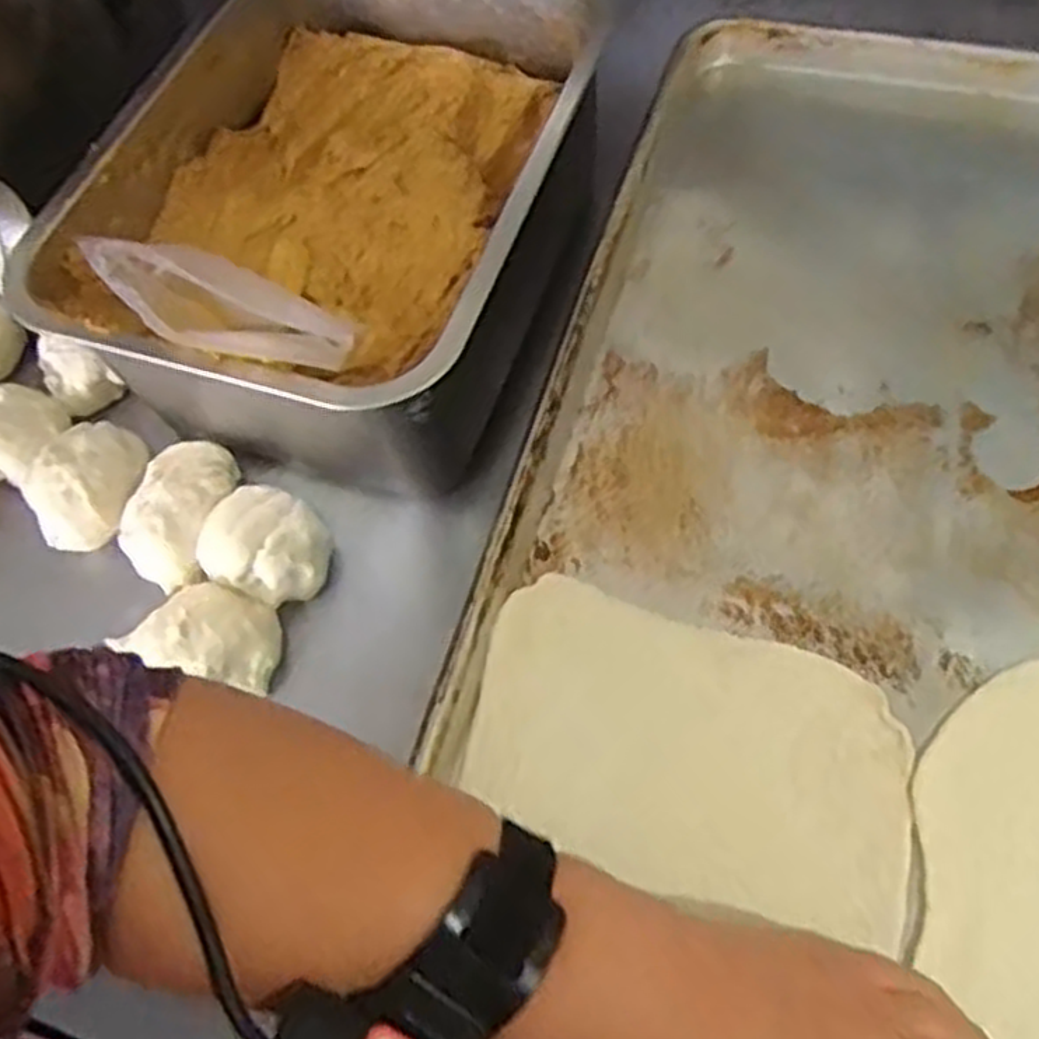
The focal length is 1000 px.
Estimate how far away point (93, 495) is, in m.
0.579
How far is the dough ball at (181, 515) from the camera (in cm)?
59.1
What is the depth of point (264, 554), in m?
0.558
